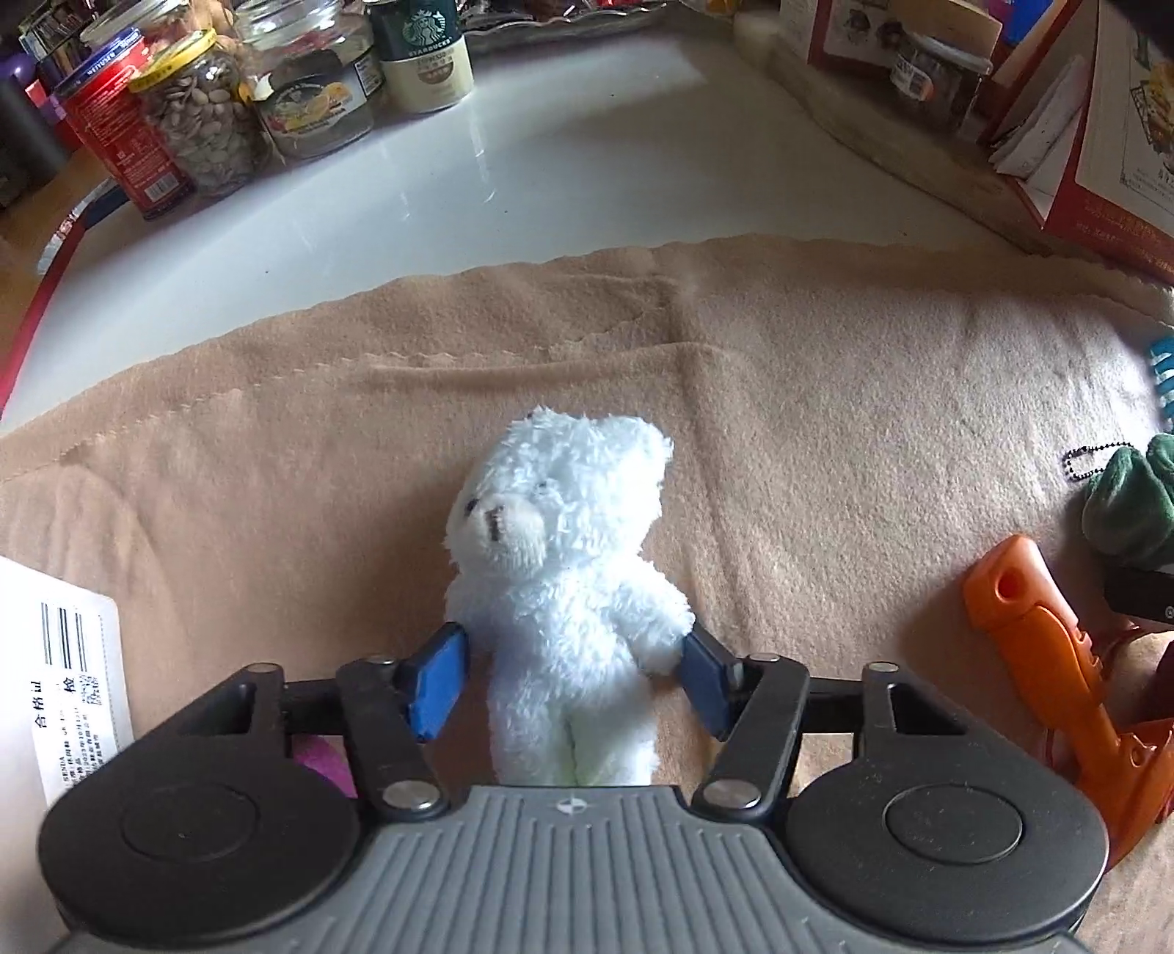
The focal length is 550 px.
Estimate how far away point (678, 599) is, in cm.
13.8
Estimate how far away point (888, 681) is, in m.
0.085
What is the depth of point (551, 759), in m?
0.122
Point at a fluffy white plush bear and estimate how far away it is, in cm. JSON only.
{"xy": [552, 591], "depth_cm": 13.0}
